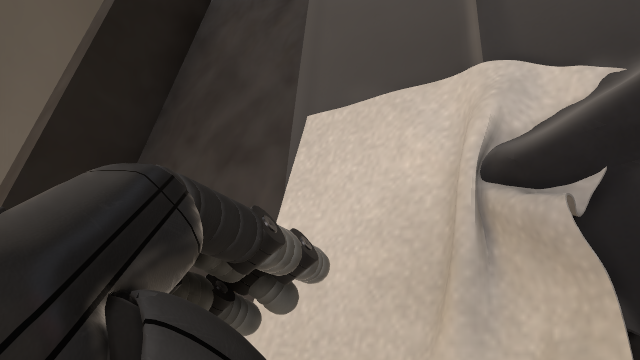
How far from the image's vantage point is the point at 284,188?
1.138 feet

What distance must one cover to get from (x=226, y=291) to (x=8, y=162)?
62.8 cm

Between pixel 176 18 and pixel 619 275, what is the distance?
0.462 metres

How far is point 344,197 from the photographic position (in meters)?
0.306

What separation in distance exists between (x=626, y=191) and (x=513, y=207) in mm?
40

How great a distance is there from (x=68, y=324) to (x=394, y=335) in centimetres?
19.5

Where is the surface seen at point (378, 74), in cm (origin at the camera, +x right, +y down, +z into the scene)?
(3.4, -6.2, 34.1)

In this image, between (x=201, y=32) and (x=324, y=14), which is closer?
(x=324, y=14)

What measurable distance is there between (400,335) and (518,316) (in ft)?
0.168

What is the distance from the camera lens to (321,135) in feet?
1.138

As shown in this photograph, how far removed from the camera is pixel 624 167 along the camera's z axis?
21.4cm

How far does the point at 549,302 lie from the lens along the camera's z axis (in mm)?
203

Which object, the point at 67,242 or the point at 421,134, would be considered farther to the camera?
the point at 421,134

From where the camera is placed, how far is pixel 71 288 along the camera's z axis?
0.069 m

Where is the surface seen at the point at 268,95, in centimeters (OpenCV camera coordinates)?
(-3.7, -6.0, 41.4)

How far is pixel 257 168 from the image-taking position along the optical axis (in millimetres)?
377

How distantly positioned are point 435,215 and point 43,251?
209 millimetres

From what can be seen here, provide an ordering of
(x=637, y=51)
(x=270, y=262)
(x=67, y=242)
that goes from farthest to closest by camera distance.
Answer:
(x=637, y=51) → (x=270, y=262) → (x=67, y=242)

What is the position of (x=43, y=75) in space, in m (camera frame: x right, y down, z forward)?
(-0.352, -0.133, 0.741)

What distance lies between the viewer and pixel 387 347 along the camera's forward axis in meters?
0.243

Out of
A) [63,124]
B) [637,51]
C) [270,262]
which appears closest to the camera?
[270,262]

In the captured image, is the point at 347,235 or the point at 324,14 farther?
the point at 324,14

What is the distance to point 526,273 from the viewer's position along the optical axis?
21.3 centimetres
